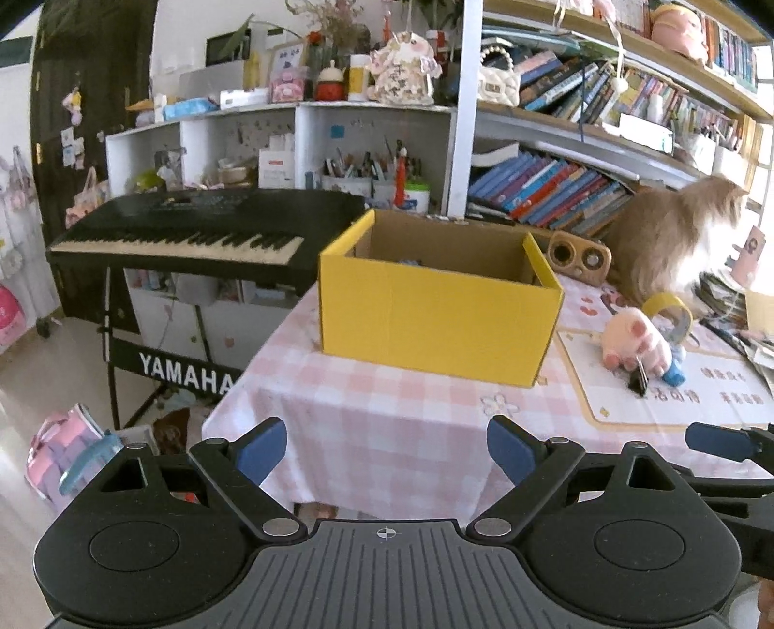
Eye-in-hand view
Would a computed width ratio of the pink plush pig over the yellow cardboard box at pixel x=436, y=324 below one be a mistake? no
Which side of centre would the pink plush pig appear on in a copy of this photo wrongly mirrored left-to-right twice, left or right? right
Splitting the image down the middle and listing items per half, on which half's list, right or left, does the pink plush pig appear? right
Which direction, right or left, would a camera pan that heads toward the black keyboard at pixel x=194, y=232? left
